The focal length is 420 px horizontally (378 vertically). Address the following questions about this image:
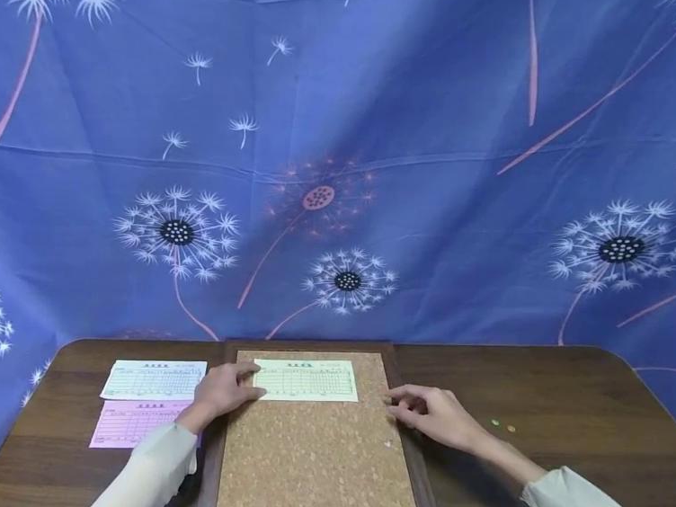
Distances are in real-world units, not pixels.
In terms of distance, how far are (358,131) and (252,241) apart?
21.1 centimetres

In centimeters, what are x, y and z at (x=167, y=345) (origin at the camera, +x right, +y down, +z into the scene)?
(-32.6, 19.7, 75.3)

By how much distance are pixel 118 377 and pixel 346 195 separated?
510 millimetres

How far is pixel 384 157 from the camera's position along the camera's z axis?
0.52 metres

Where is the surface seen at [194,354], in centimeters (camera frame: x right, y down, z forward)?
(-26.4, 20.7, 73.5)

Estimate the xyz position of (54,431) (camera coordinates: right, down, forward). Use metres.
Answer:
(-0.434, 0.305, 0.565)

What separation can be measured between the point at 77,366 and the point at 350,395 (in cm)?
49.6

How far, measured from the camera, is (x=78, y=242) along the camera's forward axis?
0.54m

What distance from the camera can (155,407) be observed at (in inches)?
24.35

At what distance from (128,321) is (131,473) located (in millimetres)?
356

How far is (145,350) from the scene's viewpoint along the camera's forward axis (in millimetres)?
731

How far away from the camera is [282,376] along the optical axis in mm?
686

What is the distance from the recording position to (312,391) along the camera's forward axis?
66.9 cm

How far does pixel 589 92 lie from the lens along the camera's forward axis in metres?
0.52

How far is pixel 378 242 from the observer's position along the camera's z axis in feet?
2.05

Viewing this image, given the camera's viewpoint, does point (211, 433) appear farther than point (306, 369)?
No

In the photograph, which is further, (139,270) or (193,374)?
(193,374)

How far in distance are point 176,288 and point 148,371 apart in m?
0.19

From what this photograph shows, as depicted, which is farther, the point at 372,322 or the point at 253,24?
the point at 372,322

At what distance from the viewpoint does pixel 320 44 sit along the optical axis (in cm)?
42.6

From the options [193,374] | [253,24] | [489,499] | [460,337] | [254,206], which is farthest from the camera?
[460,337]

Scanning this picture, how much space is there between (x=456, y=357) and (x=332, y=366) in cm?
22.6

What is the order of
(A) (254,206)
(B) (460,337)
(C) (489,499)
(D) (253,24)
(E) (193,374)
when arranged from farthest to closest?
(B) (460,337) > (E) (193,374) > (C) (489,499) > (A) (254,206) > (D) (253,24)
